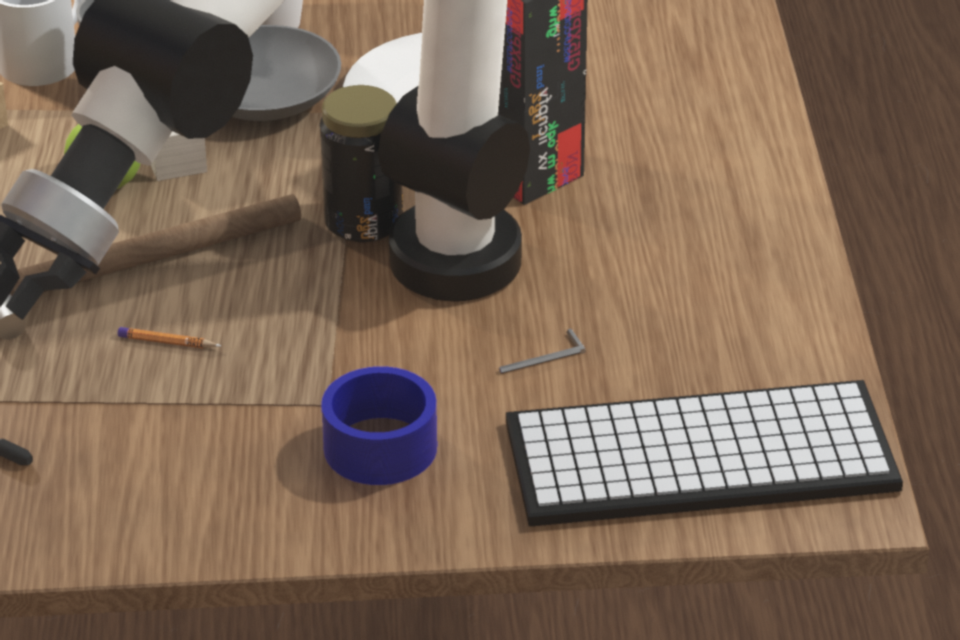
Query: Could you estimate how far the spot at x=856, y=459 is from the camera?
A: 23 cm
B: 105 cm
C: 227 cm
D: 49 cm
Result: C
Query: Quick one: the spot at x=90, y=84 or the jar at pixel x=357, y=164, which is farther out from the camera?
A: the spot at x=90, y=84
B: the jar at pixel x=357, y=164
Result: B
Query: Please give distance of the jar at pixel x=357, y=164 from the keyboard at pixel x=700, y=452.
A: 42 cm
B: 28 cm
Result: A
Query: Where along the depth axis is the pencil at pixel x=165, y=338, counting from the camera?
A: 580 cm
B: 373 cm
C: 155 cm
D: 241 cm
Result: D
Query: Estimate depth: the keyboard at pixel x=700, y=452.
A: 123 cm
B: 227 cm
C: 66 cm
Result: B
Query: What's the depth of the spot at x=346, y=12 in this frame?
A: 1510 cm
B: 284 cm
C: 495 cm
D: 865 cm
Result: B
Query: The spot at x=470, y=226 is how far from the camera?
A: 244 cm
B: 963 cm
C: 485 cm
Result: A
